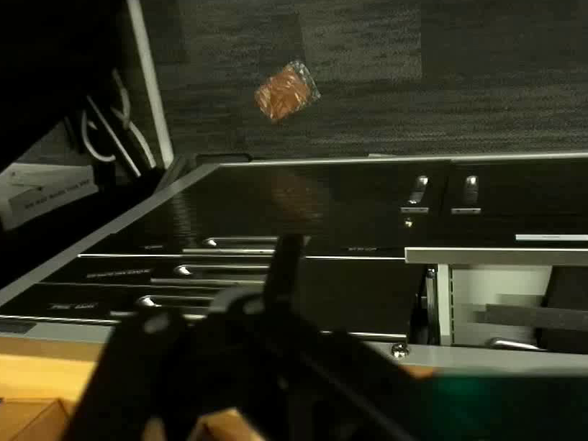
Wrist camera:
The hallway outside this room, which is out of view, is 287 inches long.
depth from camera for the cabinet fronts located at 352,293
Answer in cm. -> ~66.7 cm
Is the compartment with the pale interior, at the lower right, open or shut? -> open
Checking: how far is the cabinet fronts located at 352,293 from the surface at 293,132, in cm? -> ~91.5 cm
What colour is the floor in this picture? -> dark grey
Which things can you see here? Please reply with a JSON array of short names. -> ["cabinets", "drawers", "metal handles", "plastic-wrapped item", "floor", "cables", "gripper"]
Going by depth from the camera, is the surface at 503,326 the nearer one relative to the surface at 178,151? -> yes
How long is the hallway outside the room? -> 287 inches
